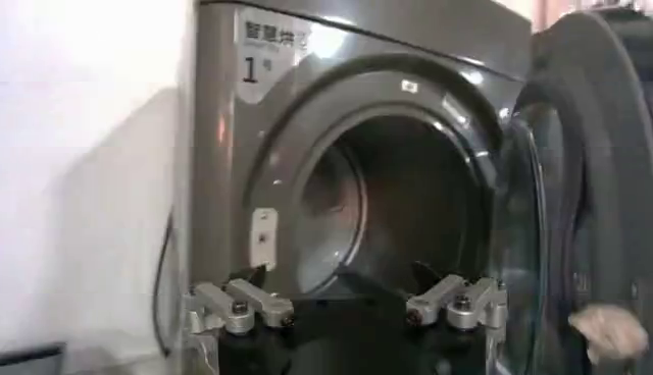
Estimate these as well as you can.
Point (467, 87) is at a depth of 61 centimetres.
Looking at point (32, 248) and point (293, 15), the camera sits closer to point (293, 15).
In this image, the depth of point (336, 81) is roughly 49 centimetres.
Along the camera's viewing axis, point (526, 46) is 71 centimetres out.
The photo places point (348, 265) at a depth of 129 centimetres.
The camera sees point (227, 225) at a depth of 42 centimetres.
